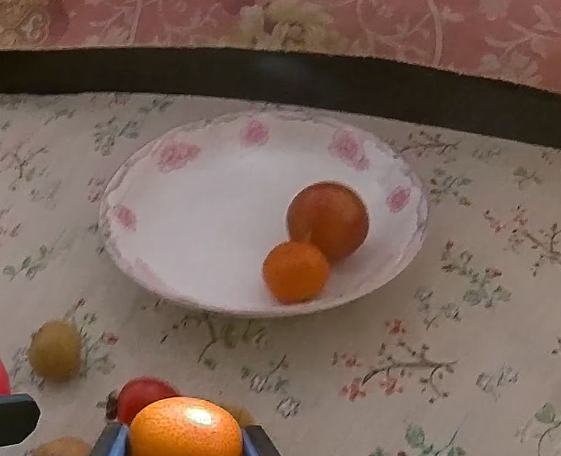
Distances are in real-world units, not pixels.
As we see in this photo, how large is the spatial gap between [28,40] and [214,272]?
1.056ft

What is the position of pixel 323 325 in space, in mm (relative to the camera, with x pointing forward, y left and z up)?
(266, -22, -48)

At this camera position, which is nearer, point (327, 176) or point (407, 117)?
point (327, 176)

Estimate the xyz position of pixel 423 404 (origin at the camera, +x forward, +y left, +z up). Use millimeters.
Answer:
(230, -68, -78)

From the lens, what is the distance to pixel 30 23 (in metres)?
0.442

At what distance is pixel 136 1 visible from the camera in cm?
41.9

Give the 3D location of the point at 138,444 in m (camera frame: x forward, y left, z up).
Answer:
(0.120, 0.034, -0.053)

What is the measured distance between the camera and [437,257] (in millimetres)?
304

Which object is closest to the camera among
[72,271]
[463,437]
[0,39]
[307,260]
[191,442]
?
[191,442]

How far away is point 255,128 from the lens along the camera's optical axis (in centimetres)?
36.4

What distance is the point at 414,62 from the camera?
14.96 inches

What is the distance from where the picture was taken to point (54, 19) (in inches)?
17.29

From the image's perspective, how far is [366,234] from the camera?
277mm

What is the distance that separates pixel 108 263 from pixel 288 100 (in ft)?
0.686

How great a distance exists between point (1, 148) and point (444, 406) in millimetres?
386

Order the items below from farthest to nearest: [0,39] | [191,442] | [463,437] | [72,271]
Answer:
[0,39] > [72,271] > [463,437] > [191,442]

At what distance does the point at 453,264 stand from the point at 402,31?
181 mm

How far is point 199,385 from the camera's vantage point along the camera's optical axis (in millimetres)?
239

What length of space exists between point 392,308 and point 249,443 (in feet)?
0.551

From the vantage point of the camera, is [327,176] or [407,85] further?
[407,85]

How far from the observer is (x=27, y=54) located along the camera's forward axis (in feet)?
1.495

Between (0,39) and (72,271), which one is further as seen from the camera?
(0,39)

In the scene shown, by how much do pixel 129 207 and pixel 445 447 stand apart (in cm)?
21.4
